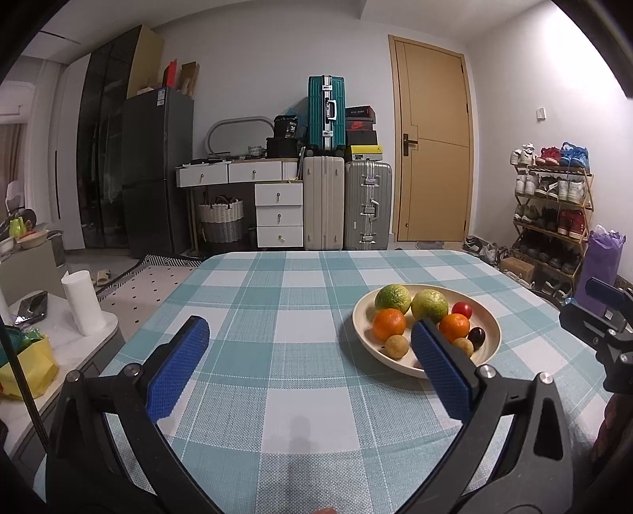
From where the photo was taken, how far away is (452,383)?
0.235 ft

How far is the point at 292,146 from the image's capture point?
1.95m

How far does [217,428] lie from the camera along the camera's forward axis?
18.9cm

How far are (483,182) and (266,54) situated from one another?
3.35 metres

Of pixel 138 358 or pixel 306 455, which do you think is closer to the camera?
pixel 306 455

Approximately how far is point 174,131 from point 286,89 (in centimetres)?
134.5

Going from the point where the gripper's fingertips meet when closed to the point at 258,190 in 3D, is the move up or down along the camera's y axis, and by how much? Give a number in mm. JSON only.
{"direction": "up", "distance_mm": 519}

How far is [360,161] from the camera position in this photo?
6.309 feet

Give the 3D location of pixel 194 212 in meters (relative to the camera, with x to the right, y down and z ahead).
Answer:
(-1.237, -0.382, 2.371)

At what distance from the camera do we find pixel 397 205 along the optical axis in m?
2.89

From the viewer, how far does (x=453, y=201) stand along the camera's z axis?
2.90m

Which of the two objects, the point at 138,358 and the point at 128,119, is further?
the point at 128,119

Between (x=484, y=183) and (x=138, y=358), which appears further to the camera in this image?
(x=484, y=183)

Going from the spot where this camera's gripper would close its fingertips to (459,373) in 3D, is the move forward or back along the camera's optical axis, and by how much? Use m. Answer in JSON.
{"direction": "back", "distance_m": 0.060}

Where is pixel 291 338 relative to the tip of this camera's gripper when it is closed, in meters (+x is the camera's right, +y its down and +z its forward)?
(-0.029, 0.104, 0.225)

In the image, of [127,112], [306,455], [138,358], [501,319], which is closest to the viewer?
[306,455]

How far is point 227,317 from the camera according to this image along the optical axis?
40.2 centimetres

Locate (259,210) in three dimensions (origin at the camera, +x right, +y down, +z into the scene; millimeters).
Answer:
(-440, -325, 2047)

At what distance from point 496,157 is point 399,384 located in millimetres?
3413

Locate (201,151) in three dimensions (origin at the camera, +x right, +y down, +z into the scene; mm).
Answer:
(-1323, -1166, 2572)

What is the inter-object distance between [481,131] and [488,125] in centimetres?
21.0

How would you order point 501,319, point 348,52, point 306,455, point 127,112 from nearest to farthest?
point 306,455 → point 501,319 → point 127,112 → point 348,52

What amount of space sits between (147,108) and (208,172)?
1.14 metres

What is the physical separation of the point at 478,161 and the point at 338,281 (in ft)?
11.42

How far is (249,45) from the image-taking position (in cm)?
219.5

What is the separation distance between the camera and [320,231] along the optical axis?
2.02m

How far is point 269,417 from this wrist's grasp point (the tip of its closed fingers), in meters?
0.17
